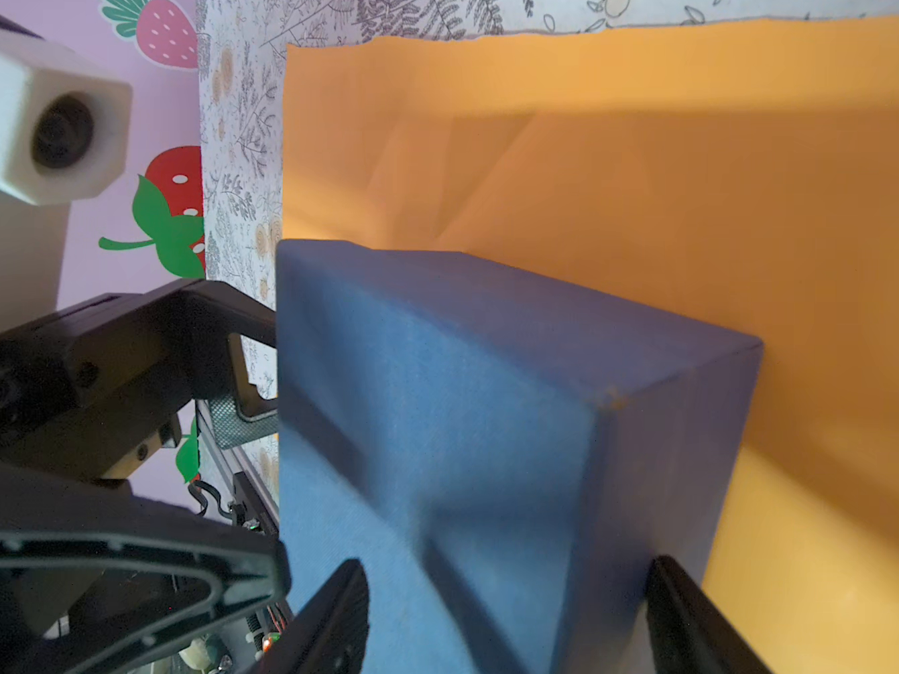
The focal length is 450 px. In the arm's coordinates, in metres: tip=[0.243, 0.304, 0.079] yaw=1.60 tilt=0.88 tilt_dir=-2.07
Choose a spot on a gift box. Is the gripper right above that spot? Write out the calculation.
Gift box: at (463, 425)
Going straight down, the gripper lands at: (503, 587)
Gap right in the image: about -0.001 m
Gap up in the image: about 0.034 m
Image right, in the arm's axes = (cos(yaw), sin(yaw)) = (cos(1.60), sin(1.60)) = (-0.029, 1.000)
Image up, in the arm's axes = (-sin(yaw), cos(yaw)) = (-1.000, -0.029)
Move = gap right * image right + gap up * image up = -0.001 * (-0.029, 1.000) + 0.034 * (-1.000, -0.029) = (-0.034, -0.002) m
New position = tip + move = (0.243, 0.304) + (-0.034, -0.002) = (0.209, 0.302) m
Distance to move = sqrt((-0.034)^2 + (-0.002)^2) = 0.034 m
Lined up (within 0.02 m)? 0.034 >= 0.02, so no
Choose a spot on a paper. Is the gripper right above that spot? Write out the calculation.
Paper: at (847, 287)
Going straight down, the gripper lands at: (503, 587)
Gap right in the image: about 0.046 m
Gap up in the image: about 0.059 m
Image right, in the arm's axes = (cos(yaw), sin(yaw)) = (cos(1.60), sin(1.60)) = (-0.029, 1.000)
Image up, in the arm's axes = (-sin(yaw), cos(yaw)) = (-1.000, -0.029)
Move = gap right * image right + gap up * image up = 0.046 * (-0.029, 1.000) + 0.059 * (-1.000, -0.029) = (-0.060, 0.044) m
New position = tip + move = (0.243, 0.304) + (-0.060, 0.044) = (0.183, 0.348) m
Distance to move = sqrt((-0.060)^2 + 0.044^2) = 0.074 m
Lined up (within 0.02 m)? 0.074 >= 0.02, so no
